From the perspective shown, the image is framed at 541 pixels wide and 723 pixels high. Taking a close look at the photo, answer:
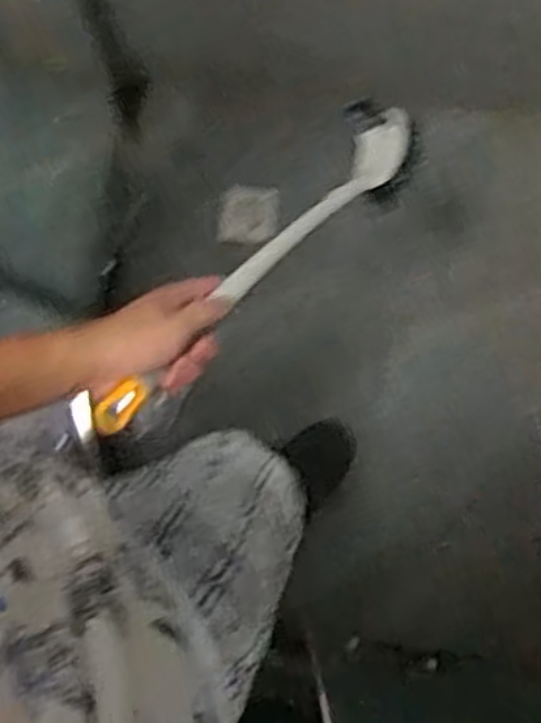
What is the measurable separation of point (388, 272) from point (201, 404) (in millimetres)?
427

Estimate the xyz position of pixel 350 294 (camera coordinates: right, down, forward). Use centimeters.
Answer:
(14.9, -12.7, 155.4)

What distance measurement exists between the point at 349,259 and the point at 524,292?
330 mm

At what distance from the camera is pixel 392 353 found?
1527 millimetres

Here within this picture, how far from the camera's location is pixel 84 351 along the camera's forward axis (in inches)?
23.56

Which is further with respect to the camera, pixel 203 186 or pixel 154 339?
pixel 203 186

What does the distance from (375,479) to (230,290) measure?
0.89 m

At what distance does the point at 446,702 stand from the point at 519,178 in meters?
0.83

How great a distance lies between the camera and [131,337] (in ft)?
2.02

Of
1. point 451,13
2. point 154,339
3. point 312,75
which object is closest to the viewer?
point 154,339

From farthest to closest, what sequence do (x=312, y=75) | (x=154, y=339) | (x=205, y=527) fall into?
1. (x=312, y=75)
2. (x=205, y=527)
3. (x=154, y=339)

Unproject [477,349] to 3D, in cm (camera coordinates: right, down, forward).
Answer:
(35.5, -2.3, 144.5)

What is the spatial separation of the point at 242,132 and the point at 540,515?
32.34 inches

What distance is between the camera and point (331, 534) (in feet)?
5.01

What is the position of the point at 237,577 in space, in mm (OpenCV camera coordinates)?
(-28, 175, 726)

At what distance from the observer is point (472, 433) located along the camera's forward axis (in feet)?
4.73

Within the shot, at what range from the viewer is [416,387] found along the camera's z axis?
150.5 centimetres

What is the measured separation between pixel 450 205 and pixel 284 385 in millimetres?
451

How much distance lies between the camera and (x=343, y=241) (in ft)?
5.10

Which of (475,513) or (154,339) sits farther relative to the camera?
(475,513)

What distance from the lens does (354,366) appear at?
5.099 ft

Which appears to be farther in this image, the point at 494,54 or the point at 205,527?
the point at 494,54

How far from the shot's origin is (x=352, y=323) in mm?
1550
